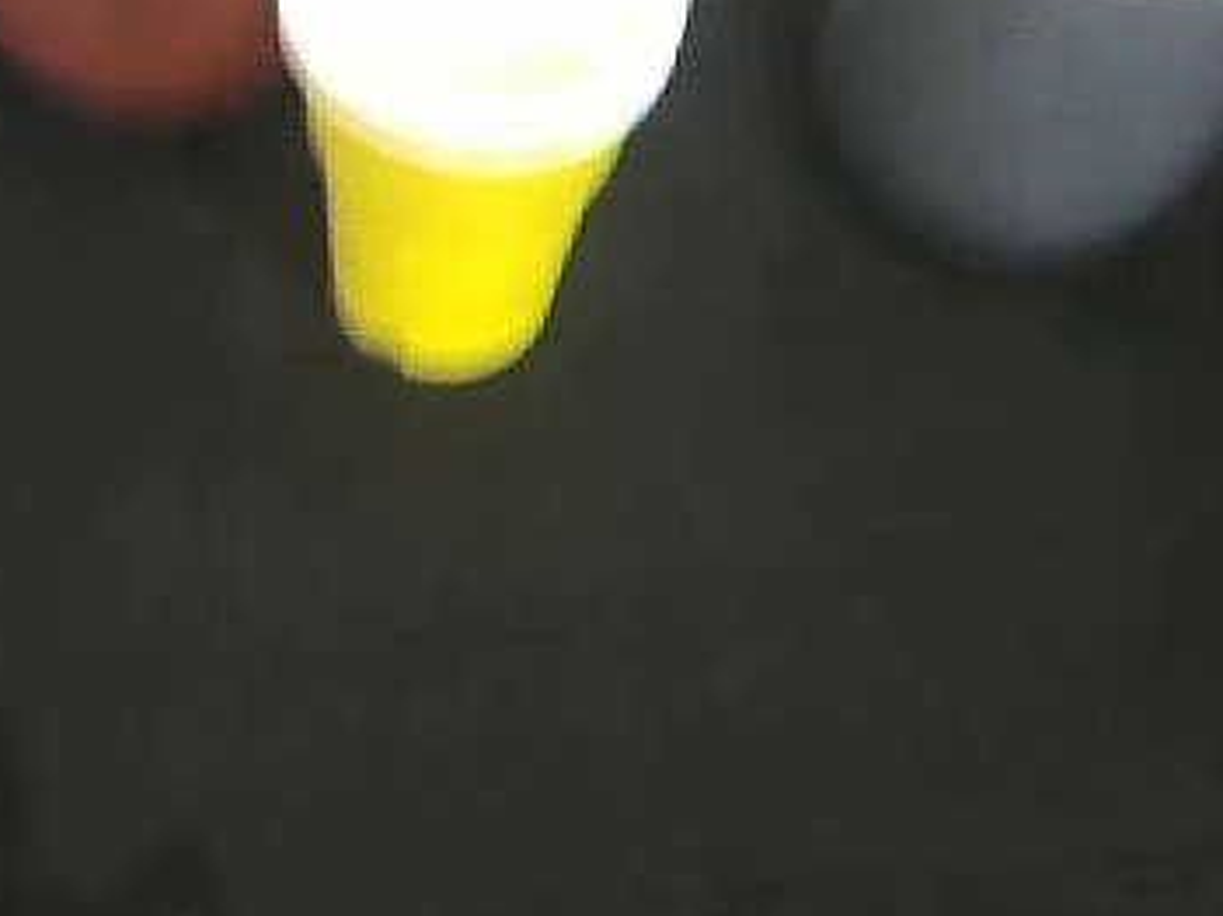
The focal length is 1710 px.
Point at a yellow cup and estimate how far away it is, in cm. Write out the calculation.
Location: (465, 109)
Edge pixels: (301, 99), (656, 99)
Apparent size = 656 - 301 = 355 px
Physical size: about 6.2 cm
Distance from the camera = focal length * physical size / apparent size = 1710 * 6.2 / 355 = 29.9 cm
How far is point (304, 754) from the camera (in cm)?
31.8
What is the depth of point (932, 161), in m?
0.359
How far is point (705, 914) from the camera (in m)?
0.308
